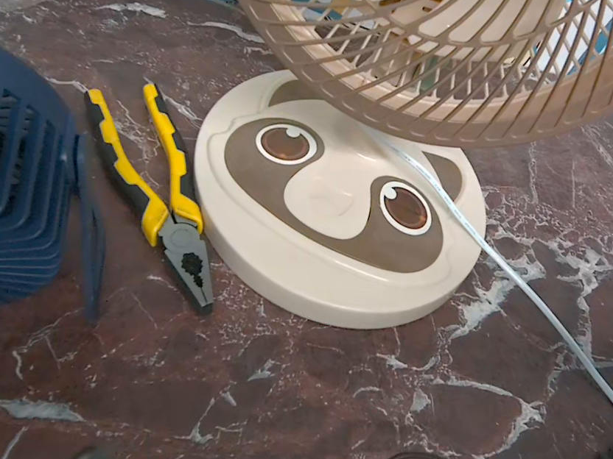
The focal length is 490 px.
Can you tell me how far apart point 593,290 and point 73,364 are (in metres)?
0.36

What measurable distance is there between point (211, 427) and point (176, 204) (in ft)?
0.40

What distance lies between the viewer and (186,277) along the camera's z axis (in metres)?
0.29

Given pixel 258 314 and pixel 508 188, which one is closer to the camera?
pixel 258 314

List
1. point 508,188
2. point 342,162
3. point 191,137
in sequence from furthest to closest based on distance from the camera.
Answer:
point 508,188 > point 191,137 > point 342,162

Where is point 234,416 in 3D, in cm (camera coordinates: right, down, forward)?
(-3.5, 8.9, 26.8)

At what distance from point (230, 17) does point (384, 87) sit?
0.967 feet

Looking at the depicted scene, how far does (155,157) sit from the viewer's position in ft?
1.15

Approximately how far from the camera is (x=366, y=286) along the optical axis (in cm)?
30.3

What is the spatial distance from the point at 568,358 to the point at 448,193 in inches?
5.29

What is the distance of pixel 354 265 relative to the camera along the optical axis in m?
0.31

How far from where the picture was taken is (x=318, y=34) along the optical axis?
0.729ft

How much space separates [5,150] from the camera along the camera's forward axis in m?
0.20

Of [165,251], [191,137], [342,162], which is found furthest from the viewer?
[191,137]

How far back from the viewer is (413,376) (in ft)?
0.99

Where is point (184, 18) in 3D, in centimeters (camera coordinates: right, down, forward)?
(-10.9, -18.1, 44.9)

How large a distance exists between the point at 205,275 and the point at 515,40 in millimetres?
199

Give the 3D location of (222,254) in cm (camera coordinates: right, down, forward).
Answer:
(-5.0, 1.4, 31.4)

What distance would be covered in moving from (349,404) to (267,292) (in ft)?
0.25

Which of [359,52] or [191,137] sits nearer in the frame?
[359,52]

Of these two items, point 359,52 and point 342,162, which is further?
point 342,162

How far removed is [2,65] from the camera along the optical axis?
197 mm

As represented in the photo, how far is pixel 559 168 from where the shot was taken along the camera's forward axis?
455mm
